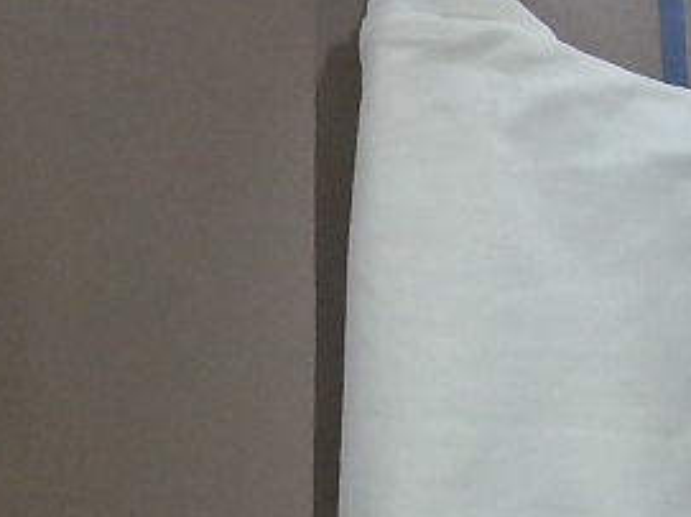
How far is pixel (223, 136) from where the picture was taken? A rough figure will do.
approximately 38 centimetres
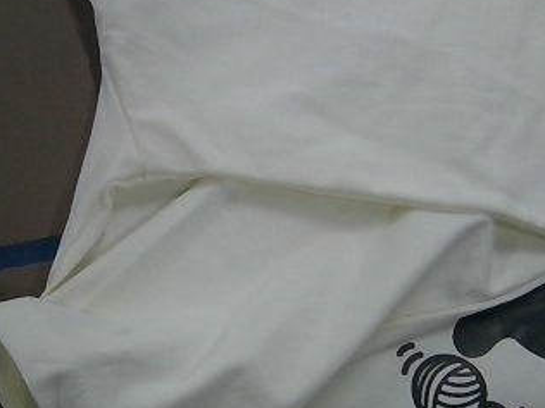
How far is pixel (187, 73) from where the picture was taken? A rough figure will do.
approximately 36 centimetres
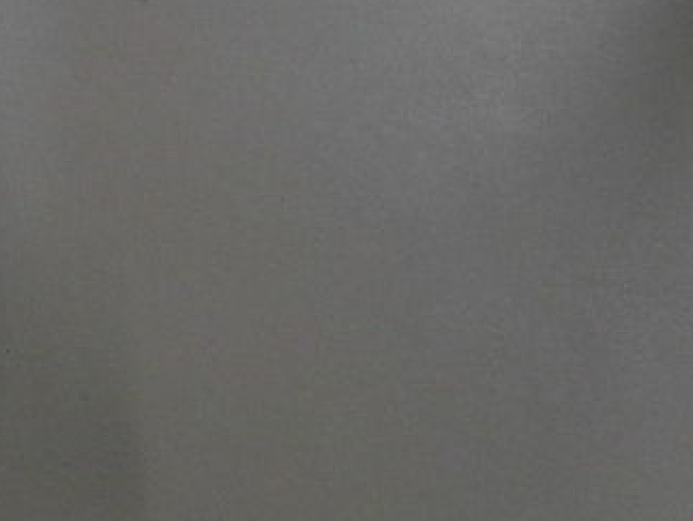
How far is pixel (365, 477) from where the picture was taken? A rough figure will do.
approximately 29 centimetres
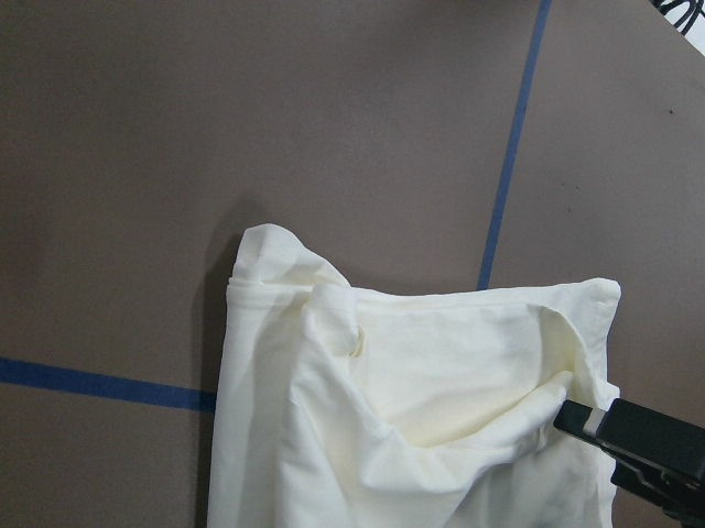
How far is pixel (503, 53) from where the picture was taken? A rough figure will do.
approximately 36 centimetres
